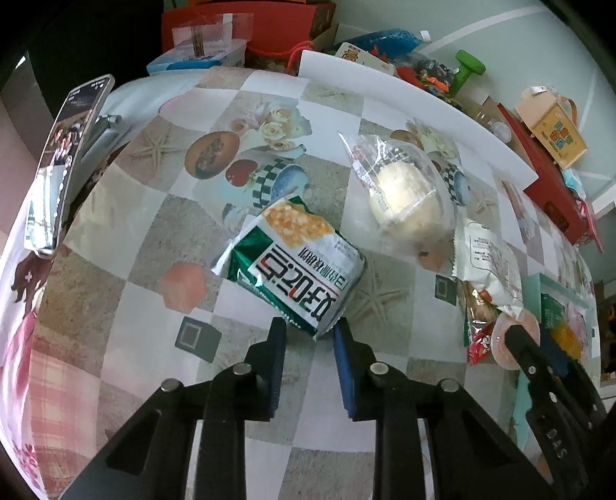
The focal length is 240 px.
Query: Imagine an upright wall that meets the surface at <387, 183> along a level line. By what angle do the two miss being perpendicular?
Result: 46°
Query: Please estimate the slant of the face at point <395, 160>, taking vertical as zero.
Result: 83°
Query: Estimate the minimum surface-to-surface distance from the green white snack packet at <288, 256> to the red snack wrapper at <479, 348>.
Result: 10.5 cm
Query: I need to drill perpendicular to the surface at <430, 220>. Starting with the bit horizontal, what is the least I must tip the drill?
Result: 38°
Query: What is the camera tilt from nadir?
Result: 25°
